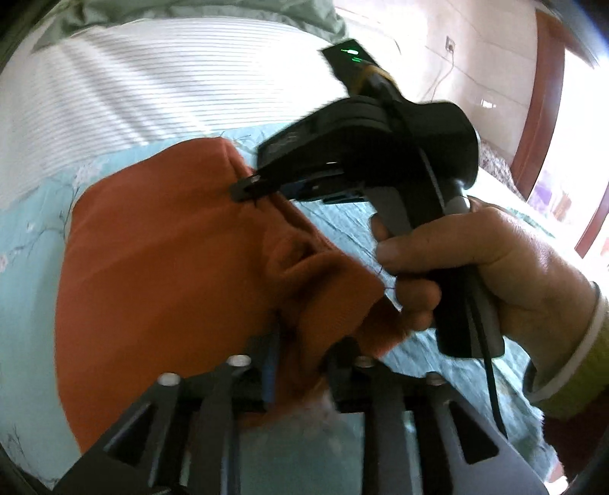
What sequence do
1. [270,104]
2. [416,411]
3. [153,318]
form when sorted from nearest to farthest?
1. [416,411]
2. [153,318]
3. [270,104]

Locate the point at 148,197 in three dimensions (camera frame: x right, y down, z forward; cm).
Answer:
(-11.8, -4.5, 15.2)

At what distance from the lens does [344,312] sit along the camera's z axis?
99 millimetres

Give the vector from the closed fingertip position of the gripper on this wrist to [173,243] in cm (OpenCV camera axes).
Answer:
(-8.3, -4.3, 0.9)

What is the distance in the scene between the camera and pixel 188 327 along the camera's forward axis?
0.115 meters

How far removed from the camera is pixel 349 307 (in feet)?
0.328

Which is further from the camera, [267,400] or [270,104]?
[270,104]

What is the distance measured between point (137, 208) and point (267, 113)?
380 mm

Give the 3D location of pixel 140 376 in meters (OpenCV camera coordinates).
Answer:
(-0.087, 0.066, 0.094)

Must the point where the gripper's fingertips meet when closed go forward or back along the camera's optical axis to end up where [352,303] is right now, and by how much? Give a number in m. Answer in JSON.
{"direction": "back", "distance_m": 0.030}

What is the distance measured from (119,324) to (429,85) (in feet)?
4.590

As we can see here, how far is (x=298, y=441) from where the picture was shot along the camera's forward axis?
0.347 feet

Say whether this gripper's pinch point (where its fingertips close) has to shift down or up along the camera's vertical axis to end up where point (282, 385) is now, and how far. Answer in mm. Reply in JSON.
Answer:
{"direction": "down", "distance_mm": 32}

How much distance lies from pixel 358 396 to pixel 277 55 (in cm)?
55.5

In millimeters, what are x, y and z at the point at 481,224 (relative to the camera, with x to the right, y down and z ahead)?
(73, -12, 74)

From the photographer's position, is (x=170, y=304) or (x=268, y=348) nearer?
(x=268, y=348)

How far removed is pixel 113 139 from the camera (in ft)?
0.941

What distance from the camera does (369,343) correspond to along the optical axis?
0.120 m

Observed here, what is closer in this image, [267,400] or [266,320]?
[267,400]

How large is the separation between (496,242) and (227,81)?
1.571 feet

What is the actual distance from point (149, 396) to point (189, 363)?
0.051 metres

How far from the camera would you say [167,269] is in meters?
0.130

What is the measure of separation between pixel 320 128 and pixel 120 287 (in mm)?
147

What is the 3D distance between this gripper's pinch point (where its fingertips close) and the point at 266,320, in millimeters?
19

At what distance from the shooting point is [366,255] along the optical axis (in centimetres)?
21.1

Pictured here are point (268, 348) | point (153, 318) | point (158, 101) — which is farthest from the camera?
point (158, 101)

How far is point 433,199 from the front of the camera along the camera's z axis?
9.2 cm
